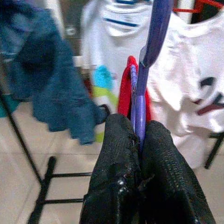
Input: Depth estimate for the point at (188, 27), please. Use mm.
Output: Roughly 415 mm.
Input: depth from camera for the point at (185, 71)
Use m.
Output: The depth is 0.429 m.
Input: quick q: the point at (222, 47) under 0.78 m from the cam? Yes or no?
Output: Yes.
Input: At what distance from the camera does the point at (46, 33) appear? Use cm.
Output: It's roughly 39.2 cm from the lens.
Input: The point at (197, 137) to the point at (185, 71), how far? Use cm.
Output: About 25.6 cm, straight-line.
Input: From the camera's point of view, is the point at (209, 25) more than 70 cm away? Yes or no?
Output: No.
